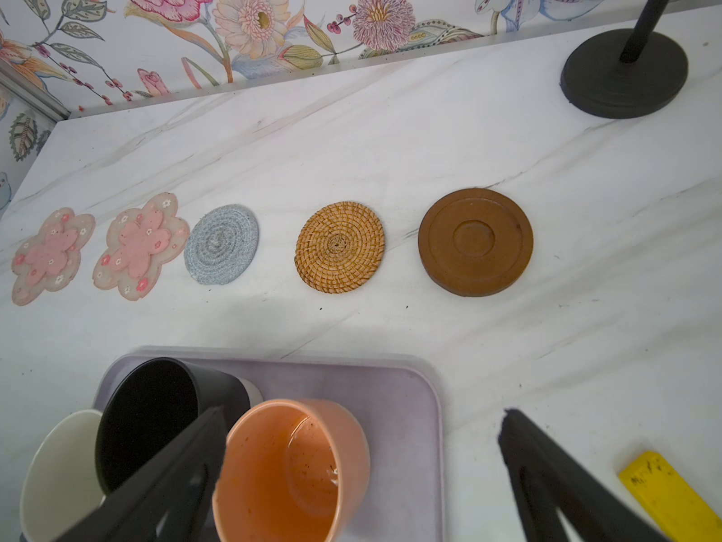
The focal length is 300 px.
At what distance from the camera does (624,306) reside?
260mm

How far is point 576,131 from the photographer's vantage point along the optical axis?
325 millimetres

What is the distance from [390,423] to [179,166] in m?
0.464

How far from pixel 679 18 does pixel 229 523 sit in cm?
63.2

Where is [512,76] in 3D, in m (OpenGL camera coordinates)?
(0.190, 0.229, -0.372)

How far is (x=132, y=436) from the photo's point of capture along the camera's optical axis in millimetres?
240

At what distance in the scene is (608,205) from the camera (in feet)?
0.954

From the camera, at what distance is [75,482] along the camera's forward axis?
0.876 feet

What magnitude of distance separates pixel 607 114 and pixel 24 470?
745 mm

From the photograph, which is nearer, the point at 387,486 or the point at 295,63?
the point at 387,486

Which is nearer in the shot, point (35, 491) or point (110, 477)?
point (110, 477)

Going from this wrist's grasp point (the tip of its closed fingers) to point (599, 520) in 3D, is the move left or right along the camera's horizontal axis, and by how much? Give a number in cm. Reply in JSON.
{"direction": "right", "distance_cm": 4.6}

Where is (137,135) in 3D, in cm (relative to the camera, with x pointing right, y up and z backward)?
(-39.8, 22.5, -53.2)

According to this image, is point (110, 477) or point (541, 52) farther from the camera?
point (541, 52)

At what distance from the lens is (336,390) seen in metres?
0.294

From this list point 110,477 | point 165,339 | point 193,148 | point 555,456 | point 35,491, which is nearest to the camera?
point 555,456

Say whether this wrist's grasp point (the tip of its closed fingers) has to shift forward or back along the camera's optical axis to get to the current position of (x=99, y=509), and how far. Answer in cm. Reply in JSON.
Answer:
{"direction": "back", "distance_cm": 3.5}

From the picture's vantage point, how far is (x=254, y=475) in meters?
0.233

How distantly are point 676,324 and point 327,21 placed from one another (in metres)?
0.527

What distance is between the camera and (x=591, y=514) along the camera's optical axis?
0.063 metres

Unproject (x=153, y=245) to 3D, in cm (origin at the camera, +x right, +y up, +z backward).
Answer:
(-29.3, 3.3, -42.6)

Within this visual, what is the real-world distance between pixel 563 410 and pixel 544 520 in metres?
0.206

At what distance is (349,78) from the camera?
44.4 centimetres

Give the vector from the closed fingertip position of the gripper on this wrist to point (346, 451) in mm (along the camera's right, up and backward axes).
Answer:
(-11, -62, -105)

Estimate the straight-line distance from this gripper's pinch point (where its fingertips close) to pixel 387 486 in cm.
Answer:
20.1

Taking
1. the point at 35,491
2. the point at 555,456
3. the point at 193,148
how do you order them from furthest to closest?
the point at 193,148 > the point at 35,491 > the point at 555,456

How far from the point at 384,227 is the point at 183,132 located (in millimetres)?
397
